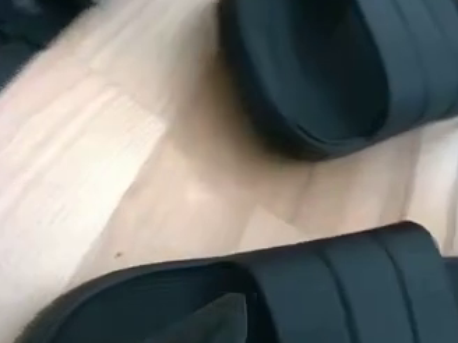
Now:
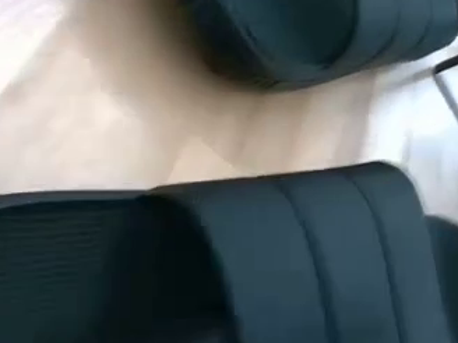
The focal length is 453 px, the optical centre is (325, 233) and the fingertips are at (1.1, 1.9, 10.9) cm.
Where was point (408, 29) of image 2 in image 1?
[438, 99]
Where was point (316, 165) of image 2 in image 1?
[359, 223]
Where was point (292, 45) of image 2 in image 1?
[336, 126]
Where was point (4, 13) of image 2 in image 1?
[127, 135]
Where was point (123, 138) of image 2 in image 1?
[207, 215]
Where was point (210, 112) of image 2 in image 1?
[272, 185]
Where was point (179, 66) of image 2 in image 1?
[246, 153]
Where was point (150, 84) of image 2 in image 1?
[225, 171]
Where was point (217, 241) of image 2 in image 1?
[270, 299]
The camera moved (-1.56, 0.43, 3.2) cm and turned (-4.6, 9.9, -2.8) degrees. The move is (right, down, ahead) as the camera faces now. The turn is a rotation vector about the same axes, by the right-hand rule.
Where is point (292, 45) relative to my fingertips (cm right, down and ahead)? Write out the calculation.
In image 1: (336, 126)
Lens distortion: small
With the camera's turn undone = (336, 126) rotated by (4.6, -9.9, 2.8) degrees = (263, 84)
Parallax in y = 84 - 45 = 39 px
Pixels from centre = 84 - 233 = -149 px
Depth = (focal length · move down - pixels from centre · move ahead) / parallax = (453 · 0.43 - (-149) · 3.2) / 39 = (194.79 - (-476.8)) / 39 = 671.59 / 39 = 17.2 cm
Right of the camera = (x - centre x) · depth / focal length = (292 - 325) · 17.2 / 453 = -1.3 cm
Down from the camera = (y - centre y) · depth / focal length = (45 - 233) · 17.2 / 453 = -7.1 cm
From the fingertips = (right, down, depth) - fingertips = (-1.3, -7.1, 17.2) - (1.1, 1.9, 10.9) = (-2.4, -9.0, 6.3) cm
Would closing now pinch that exact spot? no
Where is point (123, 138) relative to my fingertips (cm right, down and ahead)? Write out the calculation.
In image 1: (207, 215)
Lens distortion: small
With the camera's turn undone = (207, 215) rotated by (4.6, -9.9, 2.8) degrees = (119, 168)
Parallax in y = 168 - 138 = 30 px
Pixels from centre = 168 - 233 = -65 px
Depth = (focal length · move down - pixels from centre · move ahead) / parallax = (453 · 0.43 - (-65) · 3.2) / 30 = (194.79 - (-208)) / 30 = 402.79 / 30 = 13.4 cm
Right of the camera = (x - centre x) · depth / focal length = (123 - 325) · 13.4 / 453 = -6.0 cm
Down from the camera = (y - centre y) · depth / focal length = (138 - 233) · 13.4 / 453 = -2.8 cm
From the fingertips = (right, down, depth) - fingertips = (-6.0, -2.8, 13.4) - (1.1, 1.9, 10.9) = (-7.1, -4.7, 2.5) cm
Would closing now pinch that exact spot? no
